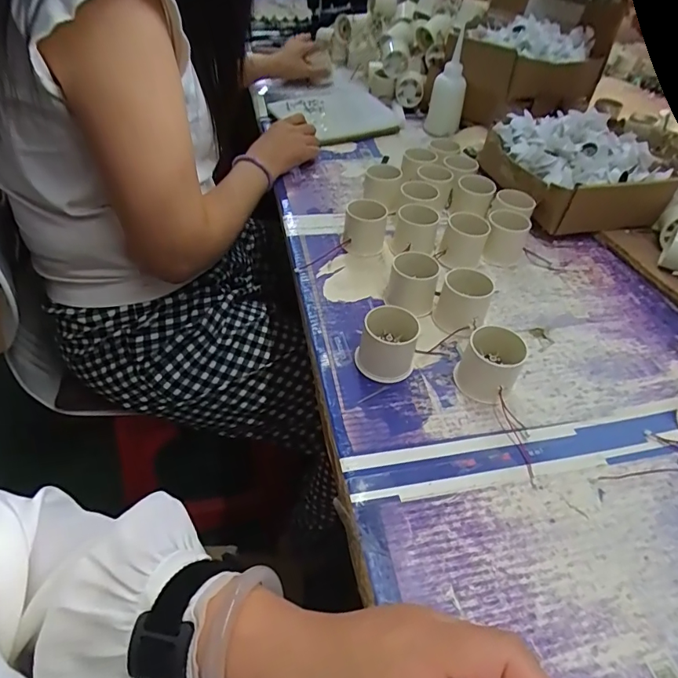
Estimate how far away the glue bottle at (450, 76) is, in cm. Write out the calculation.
Edges: (464, 25), (437, 137)
Actual size ≈ 20.2 cm
Size in pixels = √((464 − 437)² + (137 − 25)²) = 115 px
Focal length ≈ 470 px
Distance from the camera = focal length × actual size ÷ size in pixels = 470 × 20.2 ÷ 115 = 82.6 cm
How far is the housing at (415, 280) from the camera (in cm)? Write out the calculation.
Edges: (427, 254), (412, 313)
Actual size ≈ 6.7 cm
Size in pixels = √((427 − 412)² + (313 − 254)²) = 61 px
Distance from the camera = focal length × actual size ÷ size in pixels = 470 × 6.7 ÷ 61 = 51.6 cm
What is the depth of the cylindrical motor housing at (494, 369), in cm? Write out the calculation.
Edges: (508, 329), (473, 399)
Actual size ≈ 7.2 cm
Size in pixels = √((508 − 473)² + (399 − 329)²) = 78 px
Distance from the camera = focal length × actual size ÷ size in pixels = 470 × 7.2 ÷ 78 = 43.4 cm
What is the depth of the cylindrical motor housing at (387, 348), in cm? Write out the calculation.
Edges: (393, 305), (378, 382)
Actual size ≈ 7.4 cm
Size in pixels = √((393 − 378)² + (382 − 305)²) = 78 px
Distance from the camera = focal length × actual size ÷ size in pixels = 470 × 7.4 ÷ 78 = 44.6 cm
